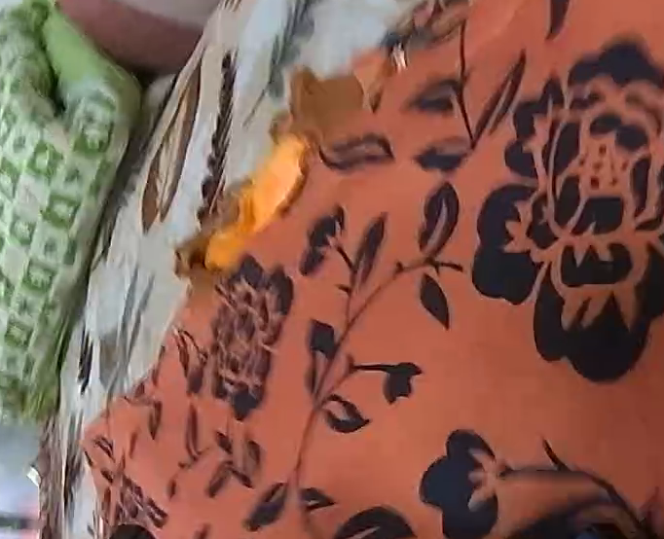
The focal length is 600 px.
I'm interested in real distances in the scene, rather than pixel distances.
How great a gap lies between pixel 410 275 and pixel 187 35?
0.537m

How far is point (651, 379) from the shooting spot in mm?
94

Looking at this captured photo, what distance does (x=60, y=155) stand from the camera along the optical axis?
1.838 feet

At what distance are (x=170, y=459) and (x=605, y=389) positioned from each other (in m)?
0.230

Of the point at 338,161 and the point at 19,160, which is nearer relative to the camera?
the point at 338,161

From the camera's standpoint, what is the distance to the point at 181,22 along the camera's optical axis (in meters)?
0.586

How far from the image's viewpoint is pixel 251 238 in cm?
26.4

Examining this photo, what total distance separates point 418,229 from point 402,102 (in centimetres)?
4.9

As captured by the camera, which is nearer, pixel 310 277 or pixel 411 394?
pixel 411 394

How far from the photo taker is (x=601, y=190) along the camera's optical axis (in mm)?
112

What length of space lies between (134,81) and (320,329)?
542 millimetres

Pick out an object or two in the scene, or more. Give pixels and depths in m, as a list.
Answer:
- garment (643,164): 0.103 m

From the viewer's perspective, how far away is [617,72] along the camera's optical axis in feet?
0.361

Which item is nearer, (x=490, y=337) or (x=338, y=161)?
(x=490, y=337)

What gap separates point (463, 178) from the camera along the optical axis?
5.93 inches

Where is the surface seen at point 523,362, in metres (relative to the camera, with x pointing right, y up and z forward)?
(0.041, -0.019, 0.121)

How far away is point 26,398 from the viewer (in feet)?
2.418

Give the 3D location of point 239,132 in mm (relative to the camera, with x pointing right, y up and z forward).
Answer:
(-60, 89, 375)
